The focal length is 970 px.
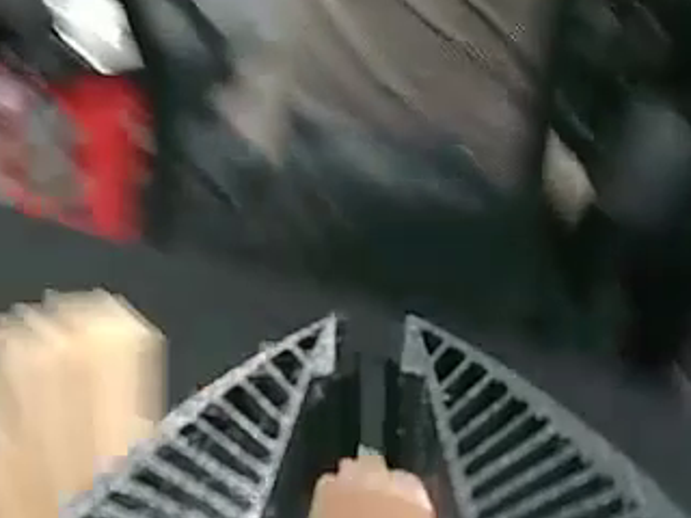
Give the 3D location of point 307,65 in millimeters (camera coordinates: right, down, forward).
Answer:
(-32, -163, 823)

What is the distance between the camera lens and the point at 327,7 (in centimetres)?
79.2

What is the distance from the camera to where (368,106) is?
2.708ft

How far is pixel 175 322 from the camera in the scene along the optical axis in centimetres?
61.3

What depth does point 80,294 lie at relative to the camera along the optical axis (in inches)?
24.76

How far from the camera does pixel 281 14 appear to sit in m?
0.810

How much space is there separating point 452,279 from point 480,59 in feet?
0.713

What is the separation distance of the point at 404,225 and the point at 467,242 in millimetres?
59

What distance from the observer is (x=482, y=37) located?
76.6 cm

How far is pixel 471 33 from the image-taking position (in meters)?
0.767

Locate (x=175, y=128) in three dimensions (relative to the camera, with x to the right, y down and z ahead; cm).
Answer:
(-15.3, -11.9, 90.2)

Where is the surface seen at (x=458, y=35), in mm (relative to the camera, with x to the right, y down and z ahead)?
(91, -181, 772)

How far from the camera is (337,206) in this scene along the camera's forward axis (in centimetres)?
88.3

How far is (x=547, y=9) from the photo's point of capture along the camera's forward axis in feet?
2.417
